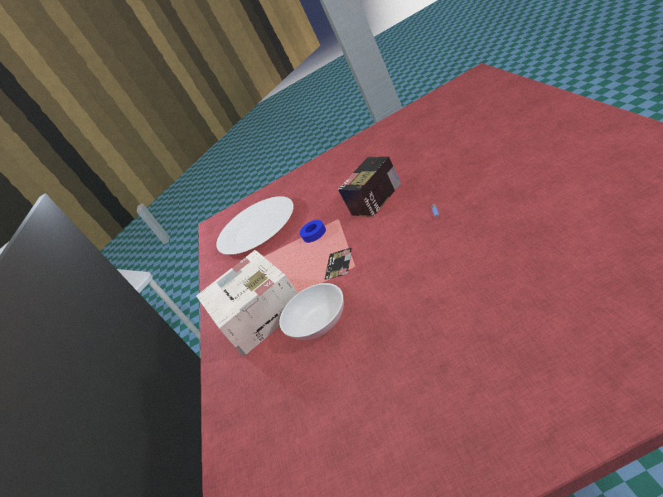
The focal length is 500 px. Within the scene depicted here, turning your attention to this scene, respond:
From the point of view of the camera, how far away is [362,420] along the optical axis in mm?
730

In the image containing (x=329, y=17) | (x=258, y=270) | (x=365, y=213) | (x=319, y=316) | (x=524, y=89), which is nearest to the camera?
(x=319, y=316)

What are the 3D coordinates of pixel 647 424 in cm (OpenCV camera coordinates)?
(35.5, 19.8, 55.6)

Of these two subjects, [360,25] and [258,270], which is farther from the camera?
[360,25]

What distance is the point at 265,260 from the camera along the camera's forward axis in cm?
102.8

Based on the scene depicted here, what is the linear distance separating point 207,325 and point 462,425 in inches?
25.23

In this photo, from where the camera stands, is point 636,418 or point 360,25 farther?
point 360,25

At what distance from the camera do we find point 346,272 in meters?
1.02

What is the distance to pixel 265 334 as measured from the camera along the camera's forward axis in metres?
0.97

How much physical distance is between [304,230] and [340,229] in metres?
0.09

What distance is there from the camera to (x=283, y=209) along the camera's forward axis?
4.434ft

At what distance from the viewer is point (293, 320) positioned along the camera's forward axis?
3.135 ft

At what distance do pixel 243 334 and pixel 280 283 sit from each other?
120 millimetres

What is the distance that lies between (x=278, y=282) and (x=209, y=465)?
0.34 meters

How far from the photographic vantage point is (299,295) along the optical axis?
973mm

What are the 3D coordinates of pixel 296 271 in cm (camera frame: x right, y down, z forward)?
(-7.9, 5.1, 110.9)

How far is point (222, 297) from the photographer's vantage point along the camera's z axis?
0.99 m

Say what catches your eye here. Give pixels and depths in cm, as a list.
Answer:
- plate (254, 225): 136.7 cm
- box (248, 301): 94.2 cm
- card (338, 263): 105.6 cm
